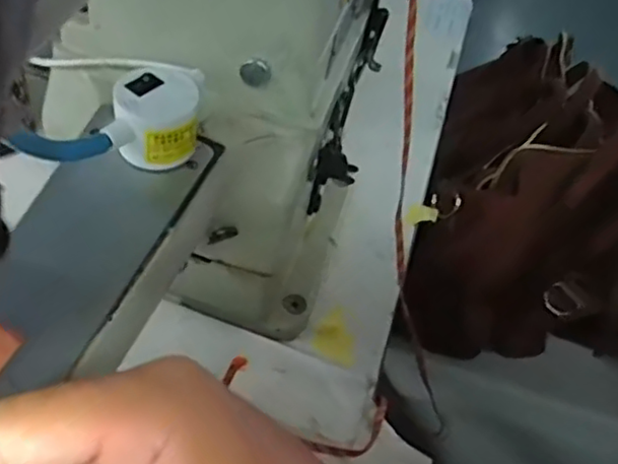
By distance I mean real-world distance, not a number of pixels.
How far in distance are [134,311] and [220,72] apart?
0.411 feet

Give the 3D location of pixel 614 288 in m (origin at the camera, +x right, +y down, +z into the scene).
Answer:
(0.254, 0.047, 0.587)

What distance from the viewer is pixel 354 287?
1.532 ft

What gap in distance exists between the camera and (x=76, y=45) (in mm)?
330

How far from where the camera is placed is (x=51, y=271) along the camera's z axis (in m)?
0.25

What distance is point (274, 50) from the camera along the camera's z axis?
30.4 cm

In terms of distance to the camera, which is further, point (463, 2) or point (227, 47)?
point (463, 2)

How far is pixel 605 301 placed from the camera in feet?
1.91

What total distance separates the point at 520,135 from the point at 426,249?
0.530ft

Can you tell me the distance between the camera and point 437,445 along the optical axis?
77.5 centimetres

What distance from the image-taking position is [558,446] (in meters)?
0.71

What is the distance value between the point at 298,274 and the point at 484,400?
33.3 centimetres

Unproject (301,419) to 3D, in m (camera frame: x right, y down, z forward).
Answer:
(-0.005, 0.102, 0.371)

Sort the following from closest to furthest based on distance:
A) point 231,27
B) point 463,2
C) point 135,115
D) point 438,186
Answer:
point 135,115 < point 231,27 < point 438,186 < point 463,2

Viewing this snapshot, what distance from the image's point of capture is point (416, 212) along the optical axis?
0.52 metres

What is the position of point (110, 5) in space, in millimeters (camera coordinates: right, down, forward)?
(-96, -109, 311)

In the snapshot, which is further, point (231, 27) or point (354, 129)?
point (354, 129)

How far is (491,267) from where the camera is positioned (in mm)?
566

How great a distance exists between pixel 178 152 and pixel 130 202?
30 mm

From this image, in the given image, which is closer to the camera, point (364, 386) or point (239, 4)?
point (239, 4)

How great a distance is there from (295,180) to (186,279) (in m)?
0.12

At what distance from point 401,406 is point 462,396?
0.209 ft

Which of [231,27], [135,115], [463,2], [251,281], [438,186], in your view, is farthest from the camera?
[463,2]
